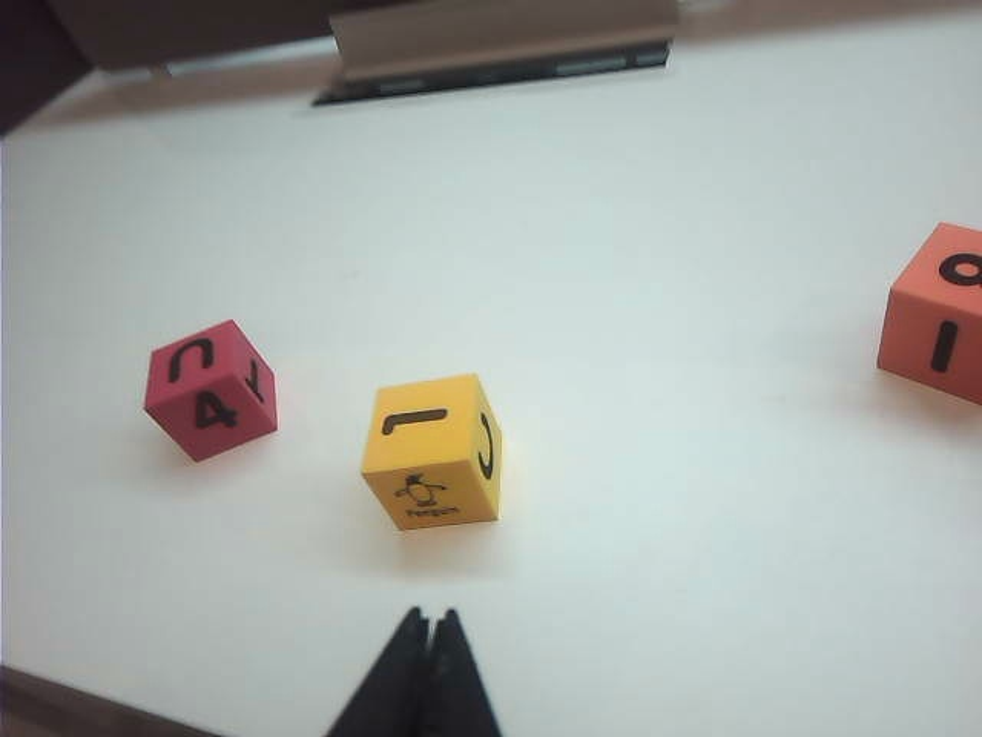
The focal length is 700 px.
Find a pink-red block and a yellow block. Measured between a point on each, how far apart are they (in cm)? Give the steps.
Pink-red block: pixel (212, 389), depth ≈ 37.8 cm
Yellow block: pixel (433, 452), depth ≈ 30.2 cm
Difference across the image ≈ 12.9 cm
Depth difference = 37.8 - 30.2 = 7.6 cm
Total distance = √(difference across the image² + depth difference²) = √(12.9² + 7.6²) = 15.0 cm
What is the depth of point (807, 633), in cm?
26.1
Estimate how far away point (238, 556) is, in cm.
35.5
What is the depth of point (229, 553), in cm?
35.8
